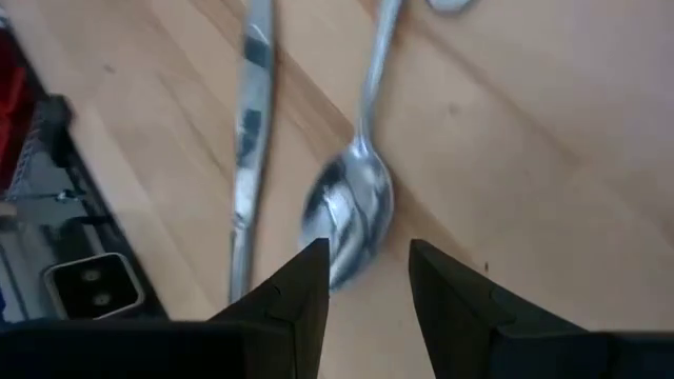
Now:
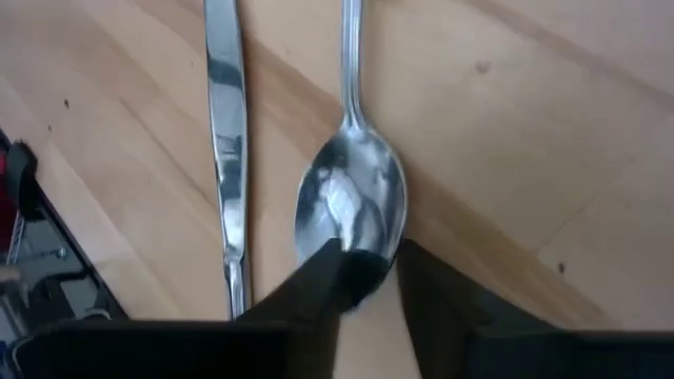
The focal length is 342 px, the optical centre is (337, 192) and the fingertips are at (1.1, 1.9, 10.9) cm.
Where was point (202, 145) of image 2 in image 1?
[228, 131]
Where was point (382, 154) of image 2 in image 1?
[379, 176]
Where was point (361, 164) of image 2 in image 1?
[361, 180]
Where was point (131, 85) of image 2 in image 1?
[171, 65]
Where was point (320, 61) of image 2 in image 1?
[341, 86]
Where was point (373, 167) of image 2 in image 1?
[369, 185]
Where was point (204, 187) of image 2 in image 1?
[224, 165]
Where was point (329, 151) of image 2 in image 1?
[337, 163]
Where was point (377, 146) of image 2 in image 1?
[376, 169]
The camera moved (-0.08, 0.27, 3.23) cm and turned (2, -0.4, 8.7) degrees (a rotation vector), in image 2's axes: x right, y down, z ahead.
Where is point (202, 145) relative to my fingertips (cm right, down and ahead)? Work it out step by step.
In image 1: (228, 131)
Lens distortion: small
With the camera's turn undone = (228, 131) rotated by (-2, 0.4, -8.7) degrees = (224, 160)
Disparity in x = 224 - 202 = 22 px
Pixels from centre = 224 - 337 = -113 px
Depth = (focal length * move right - pixels from centre * move ahead) / disparity = (342 * (-0.08) - (-113) * 3.23) / 22 = (-27.36 - (-364.99)) / 22 = 337.63 / 22 = 15.3 cm
Right of the camera = (x - centre x) * depth / focal length = (202 - 337) * 15.3 / 342 = -6.0 cm
Down from the camera = (y - centre y) * depth / focal length = (145 - 192) * 15.3 / 342 = -2.1 cm
From the fingertips = (right, down, depth) - fingertips = (-6.0, -2.1, 15.3) - (1.1, 1.9, 10.9) = (-7.1, -4.0, 4.4) cm
Between the fingers? no
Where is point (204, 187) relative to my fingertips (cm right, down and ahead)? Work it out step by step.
In image 1: (224, 165)
Lens distortion: small
With the camera's turn undone = (224, 165) rotated by (-2, 0.4, -8.7) degrees = (225, 194)
Disparity in x = 225 - 204 = 21 px
Pixels from centre = 225 - 337 = -112 px
Depth = (focal length * move right - pixels from centre * move ahead) / disparity = (342 * (-0.08) - (-112) * 3.23) / 21 = (-27.36 - (-361.76)) / 21 = 334.4 / 21 = 15.9 cm
Right of the camera = (x - centre x) * depth / focal length = (204 - 337) * 15.9 / 342 = -6.2 cm
Down from the camera = (y - centre y) * depth / focal length = (187 - 192) * 15.9 / 342 = -0.2 cm
From the fingertips = (right, down, depth) - fingertips = (-6.2, -0.2, 15.9) - (1.1, 1.9, 10.9) = (-7.3, -2.1, 5.0) cm
Between the fingers? no
